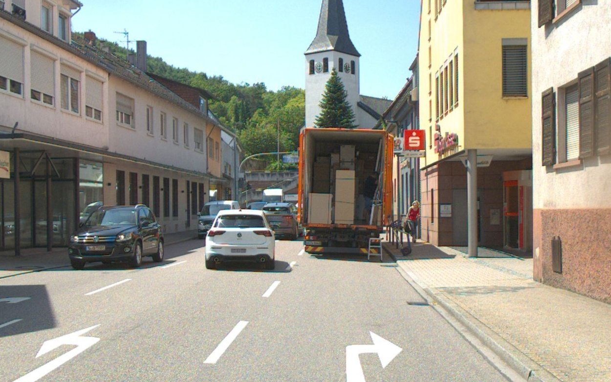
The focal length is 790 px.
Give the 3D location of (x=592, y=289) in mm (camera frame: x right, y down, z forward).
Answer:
(4727, 1546, 13042)

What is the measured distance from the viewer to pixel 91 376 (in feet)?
24.0

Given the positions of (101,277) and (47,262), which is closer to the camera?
(101,277)

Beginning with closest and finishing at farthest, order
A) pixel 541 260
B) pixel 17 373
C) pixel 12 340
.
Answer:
pixel 17 373, pixel 12 340, pixel 541 260

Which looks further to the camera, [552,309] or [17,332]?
[552,309]

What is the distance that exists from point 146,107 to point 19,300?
2527 centimetres

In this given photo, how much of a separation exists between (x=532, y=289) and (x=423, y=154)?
18934 millimetres

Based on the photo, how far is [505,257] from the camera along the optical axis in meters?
22.8

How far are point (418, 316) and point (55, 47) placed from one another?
64.1 ft

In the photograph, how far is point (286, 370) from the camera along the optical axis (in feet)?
25.2

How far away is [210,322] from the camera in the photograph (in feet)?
35.2

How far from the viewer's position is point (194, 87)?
5316 cm

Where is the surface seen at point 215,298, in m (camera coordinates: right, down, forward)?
(-1.54, 1.74, 13.42)

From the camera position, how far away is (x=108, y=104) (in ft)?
107

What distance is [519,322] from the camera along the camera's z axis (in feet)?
33.7

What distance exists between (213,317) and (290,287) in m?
4.67

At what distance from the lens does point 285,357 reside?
8547 mm

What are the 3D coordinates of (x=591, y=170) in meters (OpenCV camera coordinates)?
(4.76, -0.33, 13.23)

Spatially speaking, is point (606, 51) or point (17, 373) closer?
point (17, 373)

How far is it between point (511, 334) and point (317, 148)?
23125mm

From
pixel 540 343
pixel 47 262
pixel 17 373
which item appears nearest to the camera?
pixel 17 373

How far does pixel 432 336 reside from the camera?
32.4ft

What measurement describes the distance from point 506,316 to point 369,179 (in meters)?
16.2
